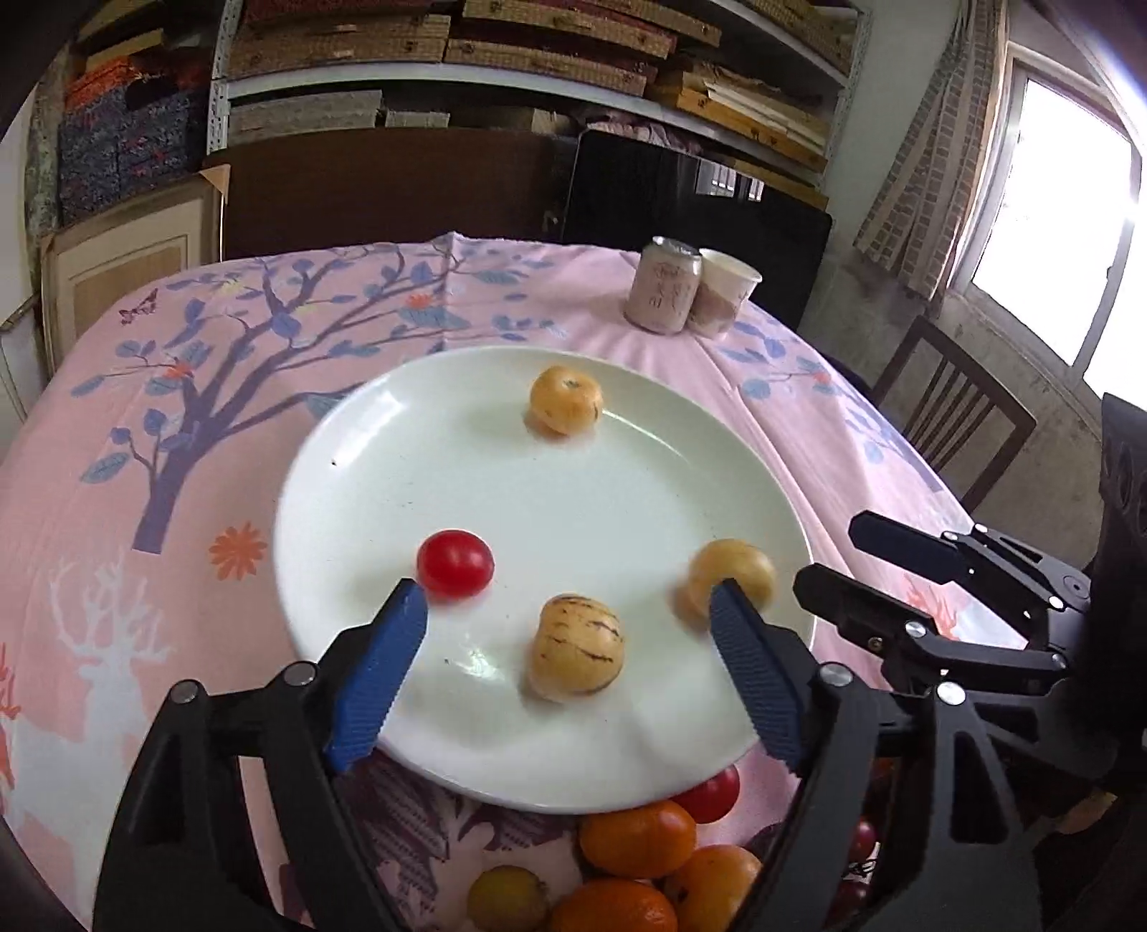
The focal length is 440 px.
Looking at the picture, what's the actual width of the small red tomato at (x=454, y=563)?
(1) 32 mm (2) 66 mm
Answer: 1
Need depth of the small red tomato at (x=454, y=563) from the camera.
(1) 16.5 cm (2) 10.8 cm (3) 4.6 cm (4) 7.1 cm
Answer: 1
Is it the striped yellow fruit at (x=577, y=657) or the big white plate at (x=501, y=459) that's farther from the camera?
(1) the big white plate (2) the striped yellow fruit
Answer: 1
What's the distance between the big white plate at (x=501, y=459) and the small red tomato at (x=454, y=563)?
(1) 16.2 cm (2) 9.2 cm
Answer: 2
